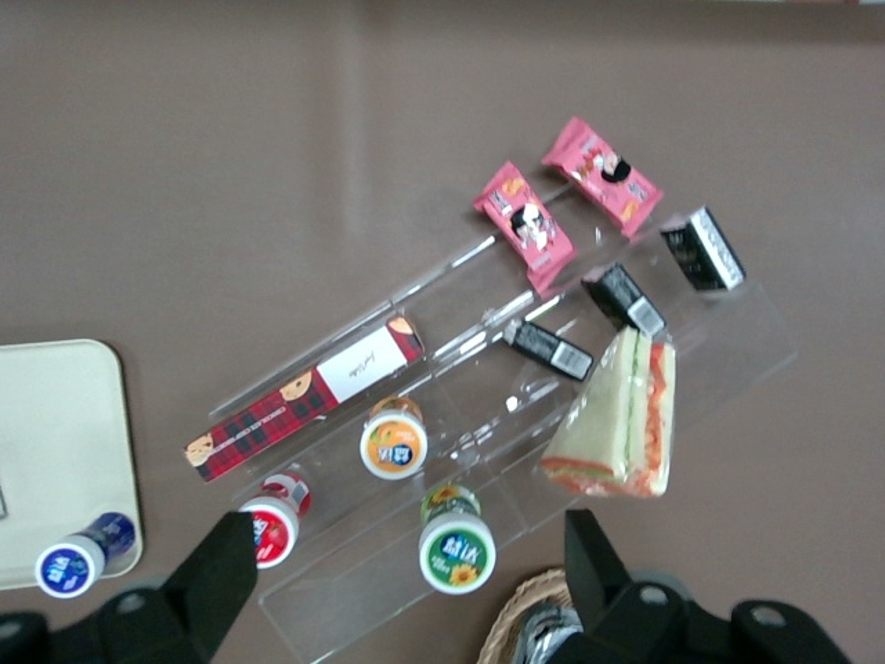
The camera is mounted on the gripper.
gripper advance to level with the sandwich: 8.8in
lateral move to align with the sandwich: right: 5.1in
